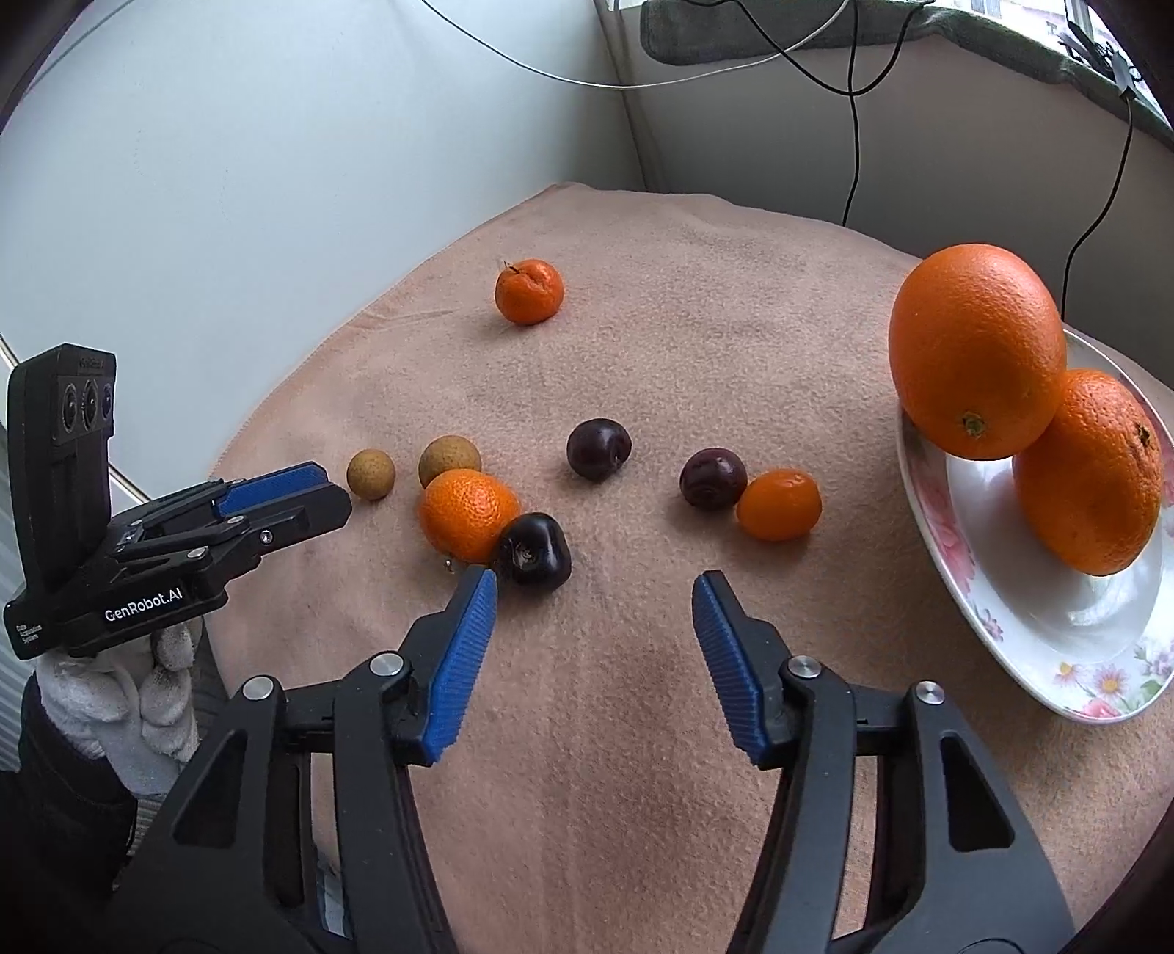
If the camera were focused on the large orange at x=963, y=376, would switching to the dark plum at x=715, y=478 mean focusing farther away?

Yes

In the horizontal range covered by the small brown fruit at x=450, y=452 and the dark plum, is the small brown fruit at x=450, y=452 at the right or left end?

Left

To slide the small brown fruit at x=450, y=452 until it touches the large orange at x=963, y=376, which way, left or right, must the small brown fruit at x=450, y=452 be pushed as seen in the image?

Right

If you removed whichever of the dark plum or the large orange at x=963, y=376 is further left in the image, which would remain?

The large orange

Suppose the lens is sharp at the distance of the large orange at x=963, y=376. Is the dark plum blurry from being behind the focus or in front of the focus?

Behind the focus

